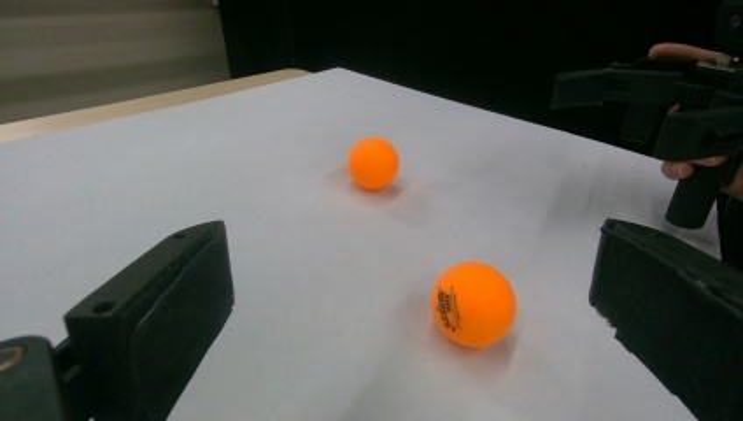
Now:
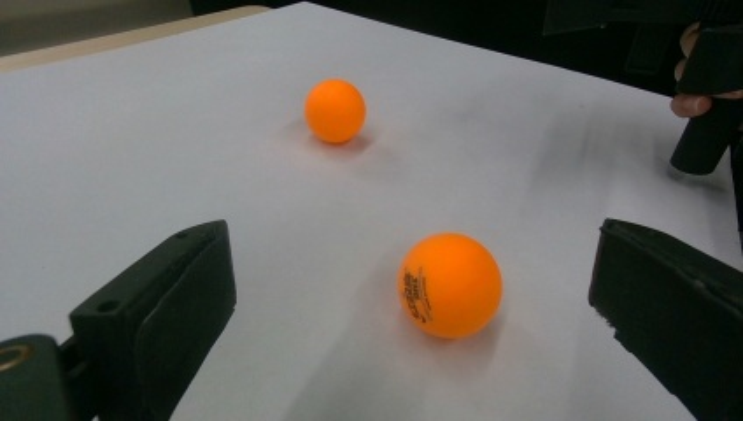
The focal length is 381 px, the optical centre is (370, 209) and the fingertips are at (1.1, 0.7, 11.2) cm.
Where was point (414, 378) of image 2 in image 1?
[444, 378]
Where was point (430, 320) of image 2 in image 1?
[459, 328]
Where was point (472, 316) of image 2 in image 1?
[492, 328]
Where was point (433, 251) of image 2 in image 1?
[461, 274]
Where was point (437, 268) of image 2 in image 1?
[465, 287]
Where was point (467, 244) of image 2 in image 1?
[488, 270]
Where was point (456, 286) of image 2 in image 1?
[480, 301]
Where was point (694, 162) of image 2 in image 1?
[686, 217]
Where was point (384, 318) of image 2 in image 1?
[418, 330]
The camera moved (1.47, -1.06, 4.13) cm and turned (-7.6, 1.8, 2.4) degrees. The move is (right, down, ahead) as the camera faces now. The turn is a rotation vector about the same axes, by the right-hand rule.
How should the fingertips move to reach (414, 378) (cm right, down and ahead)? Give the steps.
Same point in image 1: (444, 378)
Lens distortion: small
Corrected for the turn = (444, 378) rotated by (7.6, -1.8, -2.4) degrees = (434, 317)
Shift in y = 317 - 378 = -61 px
Pixels from centre = 317 - 209 = 108 px
Depth = (focal length * move down - pixels from centre * move ahead) / shift = (381 * (-1.06) - 108 * 4.13) / (-61) = (-403.86 - 446.04) / (-61) = -849.9 / (-61) = 13.9 cm
Right of the camera = (x - centre x) * depth / focal length = (414 - 370) * 13.9 / 381 = 1.6 cm
Down from the camera = (y - centre y) * depth / focal length = (378 - 209) * 13.9 / 381 = 6.2 cm
Offset = (right, down, depth) - fingertips = (1.6, 6.2, 13.9) - (1.1, 0.7, 11.2) = (0.5, 5.5, 2.7) cm
Between the fingers? no
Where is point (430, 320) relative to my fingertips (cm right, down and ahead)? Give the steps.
Same point in image 1: (459, 328)
Lens distortion: small
Corrected for the turn = (459, 328) rotated by (7.6, -1.8, -2.4) degrees = (448, 270)
Shift in y = 270 - 320 = -50 px
Pixels from centre = 270 - 209 = 61 px
Depth = (focal length * move down - pixels from centre * move ahead) / shift = (381 * (-1.06) - 61 * 4.13) / (-50) = (-403.86 - 251.93) / (-50) = -655.79 / (-50) = 13.1 cm
Right of the camera = (x - centre x) * depth / focal length = (430 - 370) * 13.1 / 381 = 2.1 cm
Down from the camera = (y - centre y) * depth / focal length = (320 - 209) * 13.1 / 381 = 3.8 cm
Offset = (right, down, depth) - fingertips = (2.1, 3.8, 13.1) - (1.1, 0.7, 11.2) = (1.0, 3.1, 1.9) cm
Between the fingers? no
